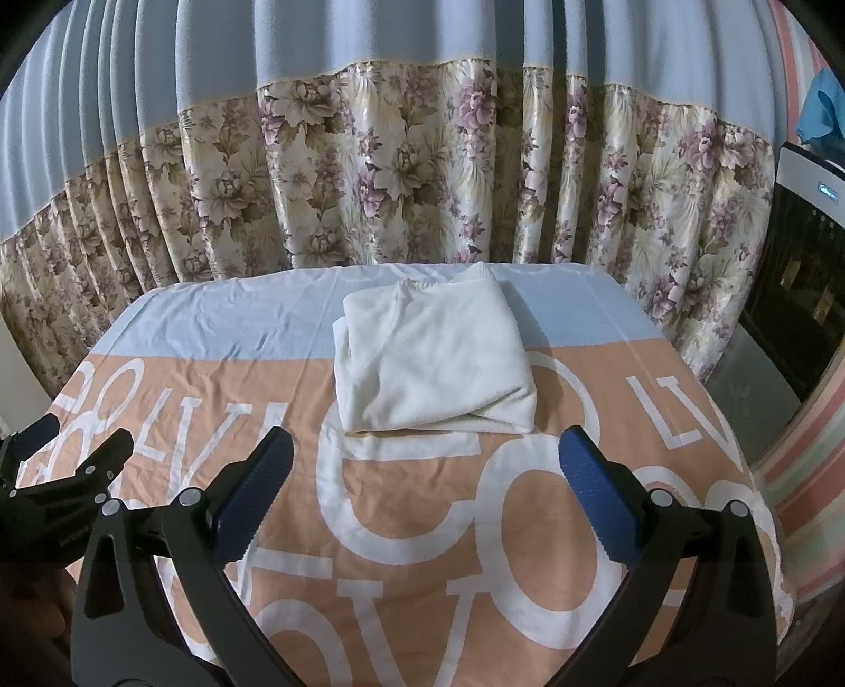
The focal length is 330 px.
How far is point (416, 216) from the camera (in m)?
0.74
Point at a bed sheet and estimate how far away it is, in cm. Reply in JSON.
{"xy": [403, 556], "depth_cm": 20.4}
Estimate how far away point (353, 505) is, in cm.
24.1
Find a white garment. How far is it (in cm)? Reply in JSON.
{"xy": [423, 356], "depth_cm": 31.7}
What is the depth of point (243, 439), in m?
0.29
